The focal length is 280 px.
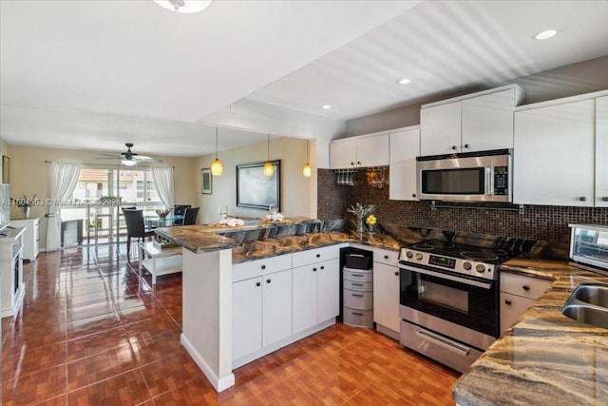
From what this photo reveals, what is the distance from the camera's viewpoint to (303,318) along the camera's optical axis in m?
2.77

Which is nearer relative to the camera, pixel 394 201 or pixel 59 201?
pixel 394 201

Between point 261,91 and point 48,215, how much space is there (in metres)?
6.61

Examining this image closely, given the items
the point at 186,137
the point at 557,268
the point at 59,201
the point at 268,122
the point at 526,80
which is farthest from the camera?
the point at 59,201

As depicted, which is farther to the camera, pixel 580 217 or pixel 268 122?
pixel 268 122

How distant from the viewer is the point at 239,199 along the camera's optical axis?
6.39m

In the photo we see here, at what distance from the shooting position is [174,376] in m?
2.23

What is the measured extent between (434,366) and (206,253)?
2.11 metres

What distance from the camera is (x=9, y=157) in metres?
5.93

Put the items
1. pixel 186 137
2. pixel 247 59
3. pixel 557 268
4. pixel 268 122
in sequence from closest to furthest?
pixel 247 59, pixel 557 268, pixel 268 122, pixel 186 137

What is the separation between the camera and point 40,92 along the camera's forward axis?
2.06 meters

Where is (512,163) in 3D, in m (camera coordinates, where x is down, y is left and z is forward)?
(-0.32, -1.69, 2.28)

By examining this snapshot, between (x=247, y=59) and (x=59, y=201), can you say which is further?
(x=59, y=201)

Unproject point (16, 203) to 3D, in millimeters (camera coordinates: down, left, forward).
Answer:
(20, 5953, 5824)

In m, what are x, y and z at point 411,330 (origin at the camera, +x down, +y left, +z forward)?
(1.16, -0.98, 2.57)

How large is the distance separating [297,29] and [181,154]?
7.52 meters

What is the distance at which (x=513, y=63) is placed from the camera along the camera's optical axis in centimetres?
218

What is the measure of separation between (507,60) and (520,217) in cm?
132

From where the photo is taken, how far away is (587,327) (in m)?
1.13

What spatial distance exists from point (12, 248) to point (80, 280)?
1.26 meters

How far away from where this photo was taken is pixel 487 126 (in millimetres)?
2381

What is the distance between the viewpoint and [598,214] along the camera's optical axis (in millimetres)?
2121

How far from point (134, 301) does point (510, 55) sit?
4.67 metres
